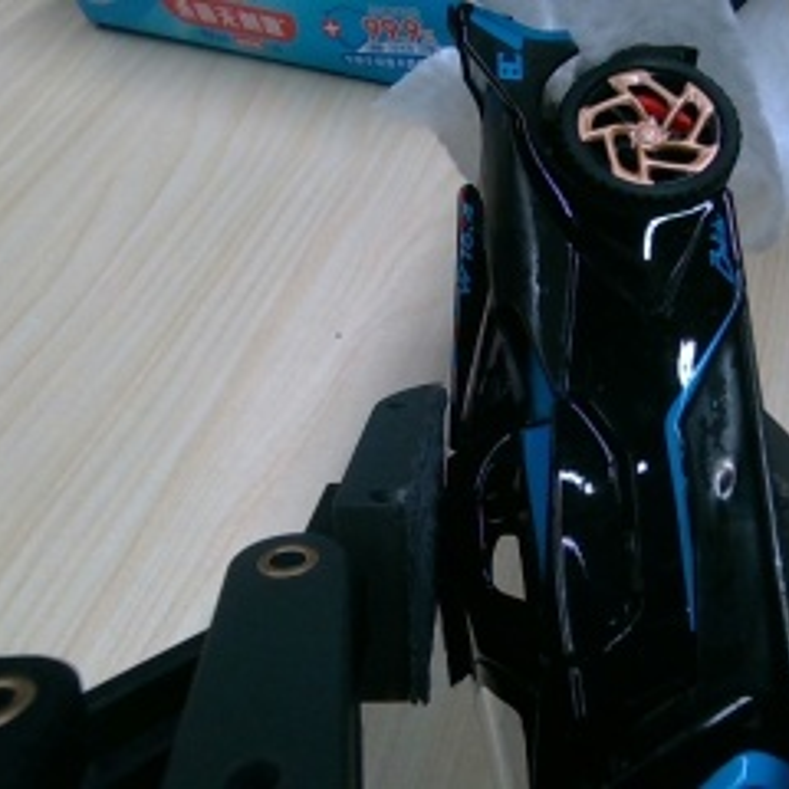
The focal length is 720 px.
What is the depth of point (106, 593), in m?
0.174
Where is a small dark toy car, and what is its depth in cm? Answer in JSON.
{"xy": [632, 652], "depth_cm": 7.0}
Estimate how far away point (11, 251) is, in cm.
23.8
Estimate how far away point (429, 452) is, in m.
0.087
